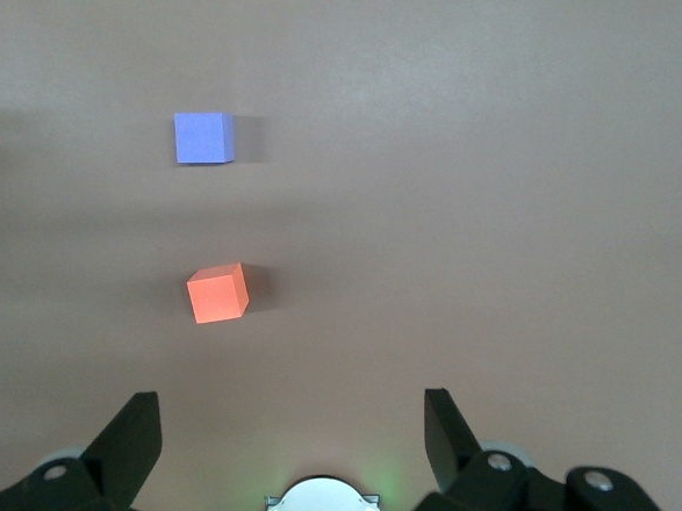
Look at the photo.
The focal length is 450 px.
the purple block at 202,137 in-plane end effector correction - Left 5.2 inches / up 5.2 inches
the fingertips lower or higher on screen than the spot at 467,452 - Higher
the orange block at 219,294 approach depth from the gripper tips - 16.7 inches
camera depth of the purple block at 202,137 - 21.7 inches
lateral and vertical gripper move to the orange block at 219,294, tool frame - Left 4.8 inches / down 2.7 inches
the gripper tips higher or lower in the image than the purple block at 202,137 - Lower
